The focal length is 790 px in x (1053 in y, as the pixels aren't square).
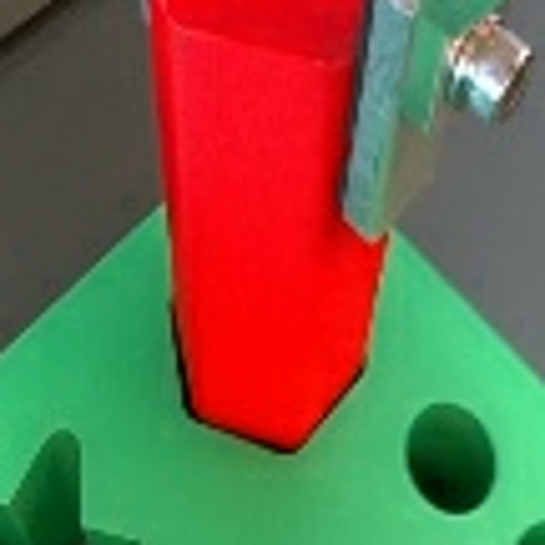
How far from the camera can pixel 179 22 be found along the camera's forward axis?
0.391 ft

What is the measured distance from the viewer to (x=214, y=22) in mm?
119

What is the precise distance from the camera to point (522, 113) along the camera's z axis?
1.001 ft

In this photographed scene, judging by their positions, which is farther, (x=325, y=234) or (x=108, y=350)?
(x=108, y=350)

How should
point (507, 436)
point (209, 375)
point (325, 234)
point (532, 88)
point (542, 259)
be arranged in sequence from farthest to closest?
point (532, 88) > point (542, 259) > point (507, 436) > point (209, 375) > point (325, 234)

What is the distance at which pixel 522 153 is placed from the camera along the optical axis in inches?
11.71

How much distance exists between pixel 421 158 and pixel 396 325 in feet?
0.27

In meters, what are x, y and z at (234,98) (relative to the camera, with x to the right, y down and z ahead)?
(-0.006, -0.021, 0.124)

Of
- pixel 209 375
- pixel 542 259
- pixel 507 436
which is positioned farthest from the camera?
pixel 542 259

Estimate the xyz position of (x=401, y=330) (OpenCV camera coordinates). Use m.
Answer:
(0.033, 0.011, 0.207)

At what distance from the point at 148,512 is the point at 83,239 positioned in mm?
111

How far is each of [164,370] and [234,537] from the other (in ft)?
0.12

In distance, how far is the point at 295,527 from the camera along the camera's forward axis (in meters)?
0.18

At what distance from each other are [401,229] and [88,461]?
0.14 metres

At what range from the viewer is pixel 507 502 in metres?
0.19

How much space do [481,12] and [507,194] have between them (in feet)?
0.62

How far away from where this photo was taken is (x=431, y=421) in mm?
204

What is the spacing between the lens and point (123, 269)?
21.3cm

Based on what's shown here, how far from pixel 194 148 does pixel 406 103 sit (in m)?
0.04

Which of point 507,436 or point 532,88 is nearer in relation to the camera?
point 507,436

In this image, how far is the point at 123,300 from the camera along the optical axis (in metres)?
0.21

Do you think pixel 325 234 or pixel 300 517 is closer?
pixel 325 234

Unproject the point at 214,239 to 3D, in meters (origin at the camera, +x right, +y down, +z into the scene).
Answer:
(-0.011, -0.005, 0.146)
